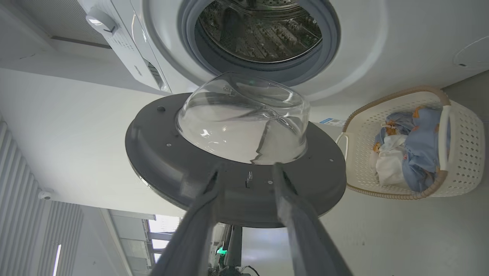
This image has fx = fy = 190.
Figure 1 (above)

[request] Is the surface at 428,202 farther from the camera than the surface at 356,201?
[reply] No.
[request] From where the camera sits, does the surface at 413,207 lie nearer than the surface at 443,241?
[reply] No.
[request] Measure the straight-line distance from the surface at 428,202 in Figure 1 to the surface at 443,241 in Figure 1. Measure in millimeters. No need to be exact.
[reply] 85 mm.
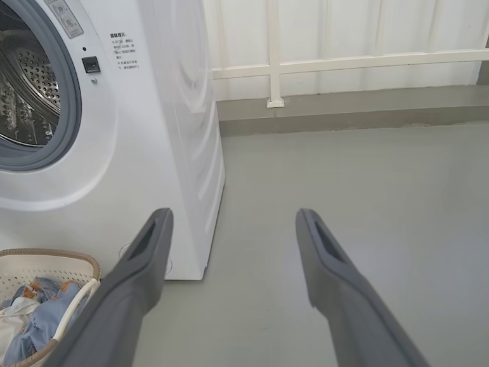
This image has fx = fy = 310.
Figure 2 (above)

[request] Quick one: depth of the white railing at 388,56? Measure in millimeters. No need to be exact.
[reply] 1155 mm.
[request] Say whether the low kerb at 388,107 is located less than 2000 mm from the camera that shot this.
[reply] Yes.
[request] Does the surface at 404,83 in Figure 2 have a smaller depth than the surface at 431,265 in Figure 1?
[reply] No.
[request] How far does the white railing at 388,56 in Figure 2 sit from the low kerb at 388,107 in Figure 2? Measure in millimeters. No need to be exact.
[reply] 181 mm.
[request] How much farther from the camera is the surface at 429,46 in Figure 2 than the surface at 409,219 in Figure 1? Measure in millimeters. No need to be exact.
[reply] 673 mm.
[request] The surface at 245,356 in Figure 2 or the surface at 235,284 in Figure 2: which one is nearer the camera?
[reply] The surface at 245,356 in Figure 2.
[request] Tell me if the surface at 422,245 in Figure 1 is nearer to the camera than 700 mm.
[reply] Yes.
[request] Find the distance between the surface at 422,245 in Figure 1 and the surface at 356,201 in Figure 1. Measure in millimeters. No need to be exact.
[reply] 243 mm.
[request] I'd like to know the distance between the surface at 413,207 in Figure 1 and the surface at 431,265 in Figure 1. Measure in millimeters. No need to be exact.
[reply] 130 mm.
